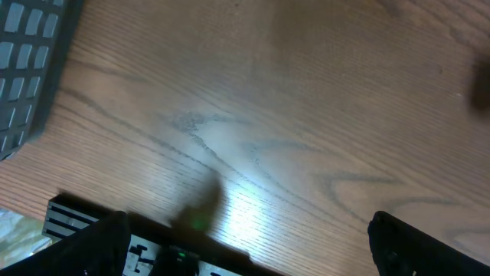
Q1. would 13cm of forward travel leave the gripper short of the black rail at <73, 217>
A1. yes

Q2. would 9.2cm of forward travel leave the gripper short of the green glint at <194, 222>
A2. yes

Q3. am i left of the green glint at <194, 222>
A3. no

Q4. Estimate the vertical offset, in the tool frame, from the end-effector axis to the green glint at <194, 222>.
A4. down by 0.202m

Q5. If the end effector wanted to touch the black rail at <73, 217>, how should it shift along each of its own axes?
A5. left by 0.250m, down by 0.185m, forward by 0.197m

